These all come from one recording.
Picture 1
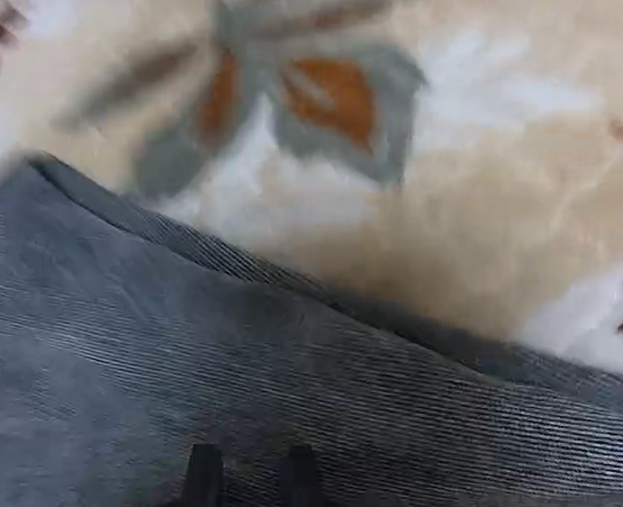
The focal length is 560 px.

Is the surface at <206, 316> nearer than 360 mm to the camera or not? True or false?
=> true
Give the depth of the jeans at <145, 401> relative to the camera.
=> around 138 mm
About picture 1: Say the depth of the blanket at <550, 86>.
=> around 163 mm
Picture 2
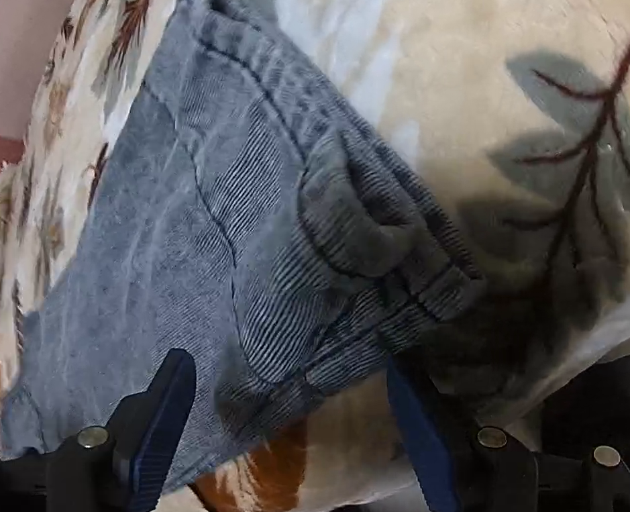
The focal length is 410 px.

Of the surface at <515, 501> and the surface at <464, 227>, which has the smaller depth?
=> the surface at <515, 501>
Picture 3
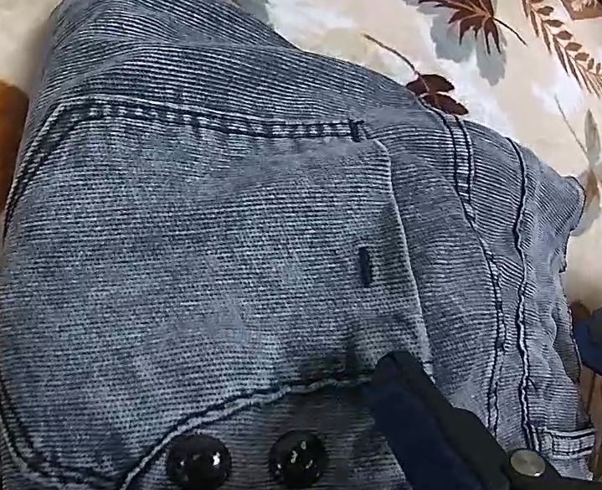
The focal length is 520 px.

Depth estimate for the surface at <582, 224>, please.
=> around 318 mm
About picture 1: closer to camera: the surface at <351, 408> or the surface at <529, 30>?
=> the surface at <351, 408>
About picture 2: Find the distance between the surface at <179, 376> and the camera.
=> around 102 mm
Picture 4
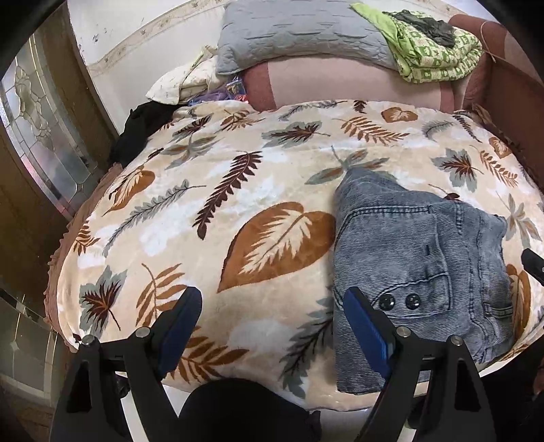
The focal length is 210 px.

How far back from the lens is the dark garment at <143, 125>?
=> around 580 mm
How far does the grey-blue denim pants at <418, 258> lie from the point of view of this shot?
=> around 157 mm
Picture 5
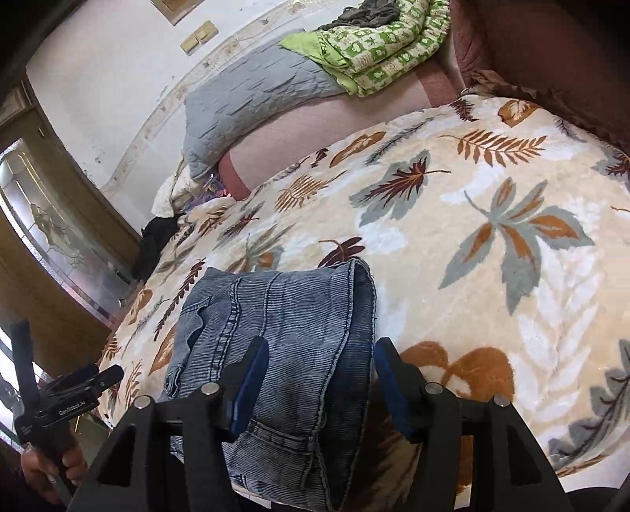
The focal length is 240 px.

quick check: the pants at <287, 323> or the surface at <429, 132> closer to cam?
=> the pants at <287, 323>
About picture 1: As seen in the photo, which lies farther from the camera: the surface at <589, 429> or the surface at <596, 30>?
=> the surface at <596, 30>
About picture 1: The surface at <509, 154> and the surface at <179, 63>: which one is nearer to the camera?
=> the surface at <509, 154>
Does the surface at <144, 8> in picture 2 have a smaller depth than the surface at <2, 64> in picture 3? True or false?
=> false
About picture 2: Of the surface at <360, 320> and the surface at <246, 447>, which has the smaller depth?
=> the surface at <360, 320>
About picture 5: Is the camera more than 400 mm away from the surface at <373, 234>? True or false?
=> false
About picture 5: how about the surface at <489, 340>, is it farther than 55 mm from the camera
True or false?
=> true
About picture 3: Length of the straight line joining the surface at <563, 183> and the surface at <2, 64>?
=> around 262 mm
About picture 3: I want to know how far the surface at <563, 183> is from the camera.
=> around 233 mm
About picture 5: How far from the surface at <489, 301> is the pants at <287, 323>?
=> around 158 mm
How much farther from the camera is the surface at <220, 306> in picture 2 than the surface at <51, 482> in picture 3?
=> 52 mm
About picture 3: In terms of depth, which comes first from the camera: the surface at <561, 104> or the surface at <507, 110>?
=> the surface at <507, 110>
